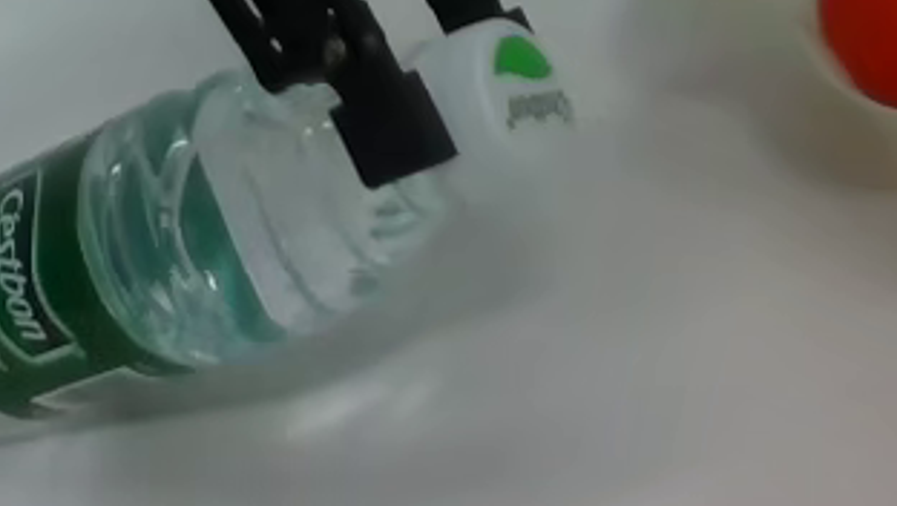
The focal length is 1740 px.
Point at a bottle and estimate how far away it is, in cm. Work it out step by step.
Location: (205, 231)
Endpoints: (168, 96), (272, 349)
Apparent size = √((272 − 168)² + (349 − 96)²) = 274 px
True size ≈ 5.9 cm
Depth = focal length × true size / apparent size = 1740 × 5.9 / 274 = 37.5 cm
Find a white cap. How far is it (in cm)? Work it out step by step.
Location: (493, 84)
Endpoints: (455, 36), (522, 170)
Apparent size = √((522 − 455)² + (170 − 36)²) = 150 px
True size ≈ 3.0 cm
Depth = focal length × true size / apparent size = 1740 × 3.0 / 150 = 34.8 cm
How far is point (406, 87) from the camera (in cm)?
33.7
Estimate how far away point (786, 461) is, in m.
0.378
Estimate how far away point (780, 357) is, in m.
0.404
